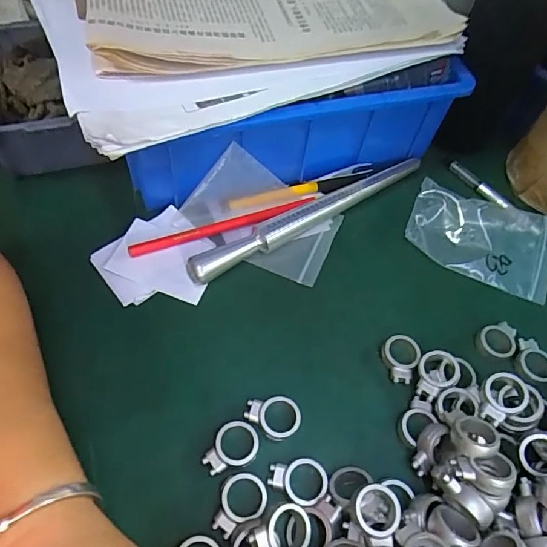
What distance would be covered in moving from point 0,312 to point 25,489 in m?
0.104

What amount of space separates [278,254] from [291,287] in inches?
1.29

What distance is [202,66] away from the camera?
0.330m

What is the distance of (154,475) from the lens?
0.842ft

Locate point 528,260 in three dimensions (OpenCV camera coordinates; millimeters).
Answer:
(207, -11, 366)

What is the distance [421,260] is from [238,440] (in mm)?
206

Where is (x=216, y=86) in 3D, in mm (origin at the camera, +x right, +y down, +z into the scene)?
(-42, -136, 327)

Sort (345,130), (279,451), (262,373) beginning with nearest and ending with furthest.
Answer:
(279,451) → (262,373) → (345,130)

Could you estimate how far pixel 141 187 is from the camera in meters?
0.386

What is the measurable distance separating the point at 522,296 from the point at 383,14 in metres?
0.250

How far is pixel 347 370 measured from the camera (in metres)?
0.311

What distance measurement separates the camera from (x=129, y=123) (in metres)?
0.297

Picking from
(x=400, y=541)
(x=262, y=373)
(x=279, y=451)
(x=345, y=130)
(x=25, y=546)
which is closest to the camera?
(x=25, y=546)

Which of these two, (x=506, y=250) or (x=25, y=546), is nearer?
(x=25, y=546)

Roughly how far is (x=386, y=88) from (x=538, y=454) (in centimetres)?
27.6

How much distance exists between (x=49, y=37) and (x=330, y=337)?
0.312 meters

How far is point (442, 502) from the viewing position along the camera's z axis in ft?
0.831

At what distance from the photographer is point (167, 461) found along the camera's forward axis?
10.29 inches

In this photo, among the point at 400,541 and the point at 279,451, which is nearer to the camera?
the point at 400,541

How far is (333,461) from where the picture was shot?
275 mm

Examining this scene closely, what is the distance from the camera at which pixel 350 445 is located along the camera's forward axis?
28.2 cm

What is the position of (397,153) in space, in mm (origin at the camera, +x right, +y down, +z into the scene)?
(112, -108, 407)

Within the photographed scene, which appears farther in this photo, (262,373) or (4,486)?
(262,373)
